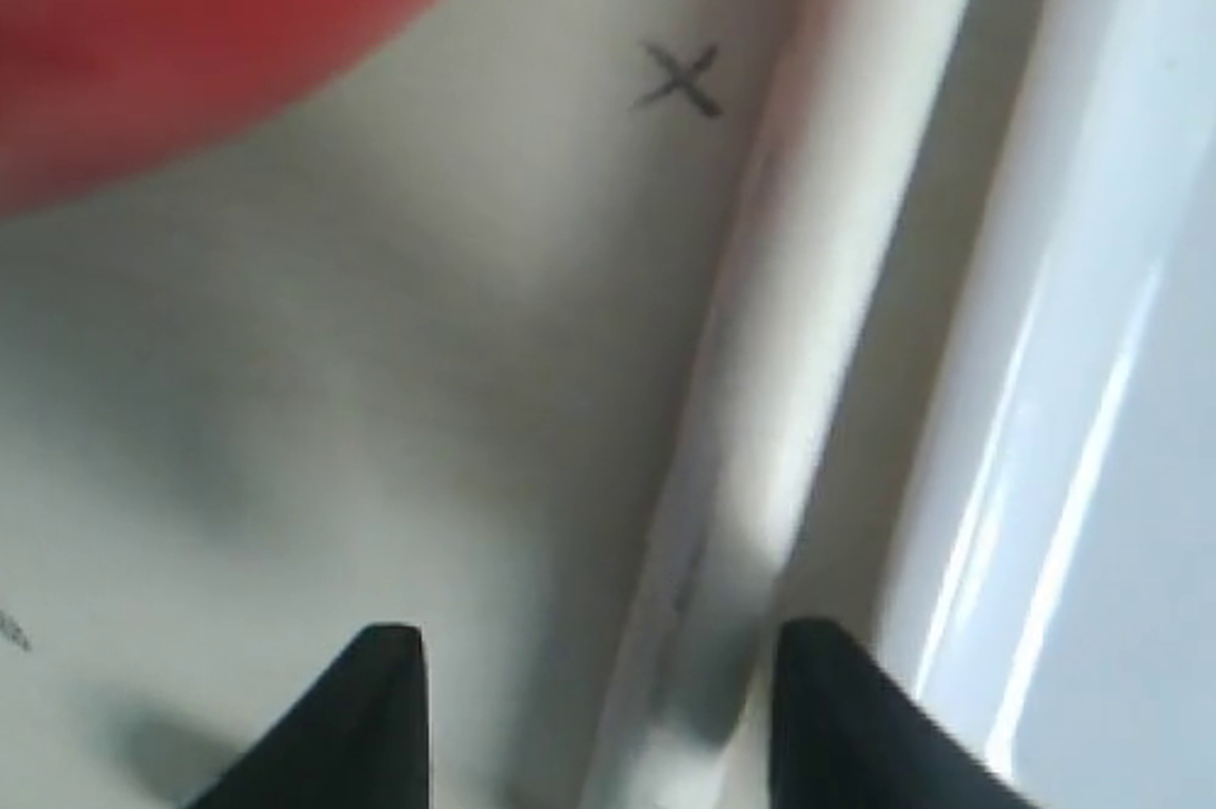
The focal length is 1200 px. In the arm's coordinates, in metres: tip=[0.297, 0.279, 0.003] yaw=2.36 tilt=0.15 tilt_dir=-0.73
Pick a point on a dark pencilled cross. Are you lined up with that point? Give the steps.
Dark pencilled cross: at (678, 79)
Going straight down, the gripper lands at: (625, 622)
Offset right in the picture ≈ 0.003 m
Offset up in the picture ≈ 0.059 m
Picture right, in the arm's axes = (cos(yaw), sin(yaw)) = (cos(2.36), sin(2.36)) = (-0.710, 0.704)
Picture up, in the arm's axes = (-sin(yaw), cos(yaw)) = (-0.704, -0.710)
Move = offset right * picture right + offset up * picture up = 0.003 * (-0.710, 0.704) + 0.059 * (-0.704, -0.710) = (-0.044, -0.040) m
Target = tip + move = (0.297, 0.279) + (-0.044, -0.040) = (0.253, 0.239) m
Distance to move = sqrt((-0.044)^2 + (-0.040)^2) = 0.059 m
Lined up (within 0.02 m)? 0.059 >= 0.02, so no
